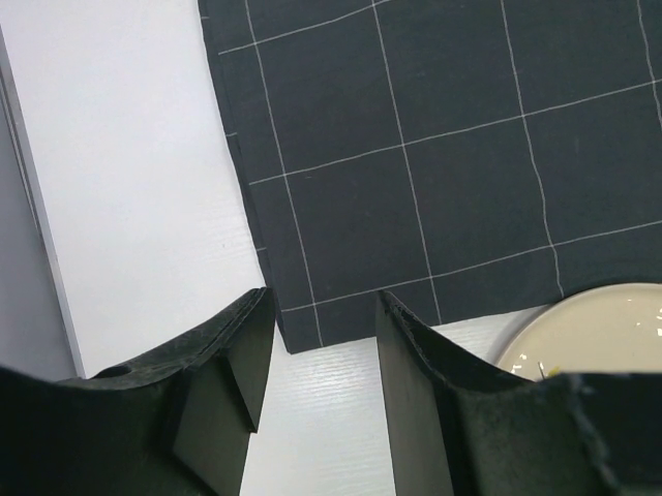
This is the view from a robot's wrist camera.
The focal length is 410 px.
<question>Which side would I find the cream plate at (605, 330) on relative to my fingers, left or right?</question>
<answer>Right</answer>
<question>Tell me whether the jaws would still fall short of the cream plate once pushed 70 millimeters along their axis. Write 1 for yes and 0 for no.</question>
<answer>0</answer>
